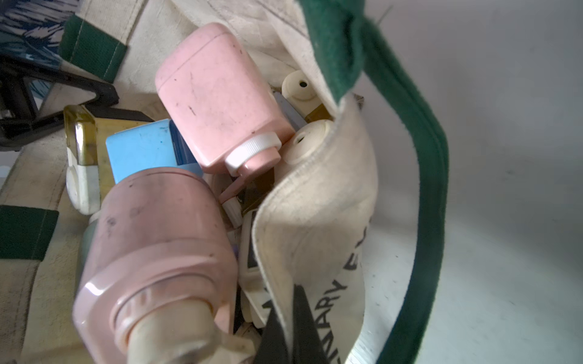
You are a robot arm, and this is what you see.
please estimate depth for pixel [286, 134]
13.1 centimeters
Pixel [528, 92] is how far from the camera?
19.6 centimeters
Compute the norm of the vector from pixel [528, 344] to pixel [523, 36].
26.7 centimeters
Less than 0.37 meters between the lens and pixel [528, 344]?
yes
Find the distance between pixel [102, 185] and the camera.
16.5 centimeters
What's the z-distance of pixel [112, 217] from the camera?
9.8 centimeters
